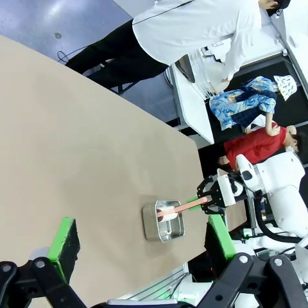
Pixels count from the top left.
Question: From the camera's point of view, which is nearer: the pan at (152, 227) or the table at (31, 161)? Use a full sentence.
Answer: Looking at the pan at (152, 227) and the table at (31, 161), the camera sits closer to the table.

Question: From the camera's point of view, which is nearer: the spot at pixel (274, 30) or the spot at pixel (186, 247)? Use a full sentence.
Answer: Looking at the spot at pixel (274, 30) and the spot at pixel (186, 247), the camera sits closer to the spot at pixel (186, 247).

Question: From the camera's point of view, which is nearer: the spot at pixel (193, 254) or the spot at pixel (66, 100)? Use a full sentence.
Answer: Looking at the spot at pixel (193, 254) and the spot at pixel (66, 100), the camera sits closer to the spot at pixel (66, 100).

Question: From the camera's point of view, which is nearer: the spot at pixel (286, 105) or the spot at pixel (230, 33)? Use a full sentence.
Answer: Looking at the spot at pixel (286, 105) and the spot at pixel (230, 33), the camera sits closer to the spot at pixel (230, 33).

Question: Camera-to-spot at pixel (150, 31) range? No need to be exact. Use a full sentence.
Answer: From where the picture was taken, the spot at pixel (150, 31) is about 112 cm away.

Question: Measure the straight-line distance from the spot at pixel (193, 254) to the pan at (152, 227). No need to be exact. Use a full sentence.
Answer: The distance separating the spot at pixel (193, 254) and the pan at (152, 227) is roughly 40 cm.

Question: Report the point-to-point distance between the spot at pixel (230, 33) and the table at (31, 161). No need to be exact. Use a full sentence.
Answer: The Euclidean distance from the spot at pixel (230, 33) to the table at (31, 161) measures 114 cm.

